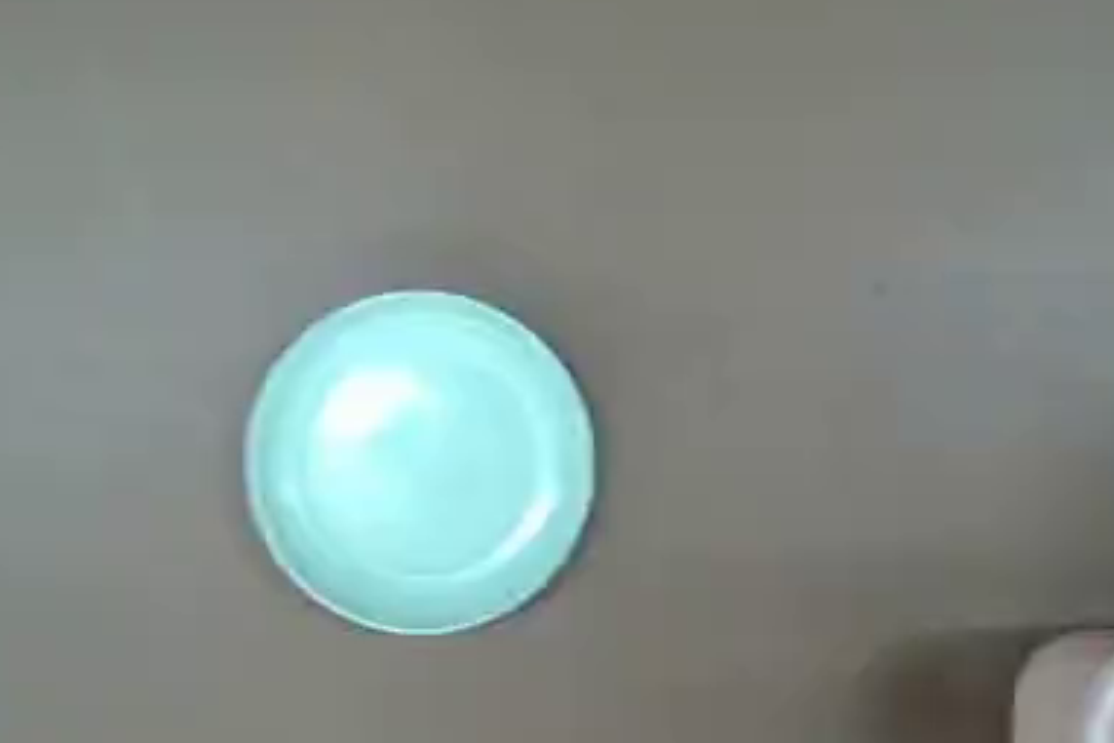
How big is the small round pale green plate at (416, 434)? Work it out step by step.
Real span ≈ 20.1 cm
Edges: (247, 463), (592, 463)
Apparent span = 592 − 247 = 345 px
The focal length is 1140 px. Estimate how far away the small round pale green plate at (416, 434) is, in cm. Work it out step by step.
Distance = focal length × real span / apparent span = 1140 × 20.1 / 345 = 66.4 cm
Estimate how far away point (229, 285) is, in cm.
67.0
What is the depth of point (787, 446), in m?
0.694
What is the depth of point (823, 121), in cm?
68.6
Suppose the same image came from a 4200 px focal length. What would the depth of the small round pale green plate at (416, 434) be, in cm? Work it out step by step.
Distance = focal length × real span / apparent span = 4200 × 20.1 / 345 = 244.7 cm
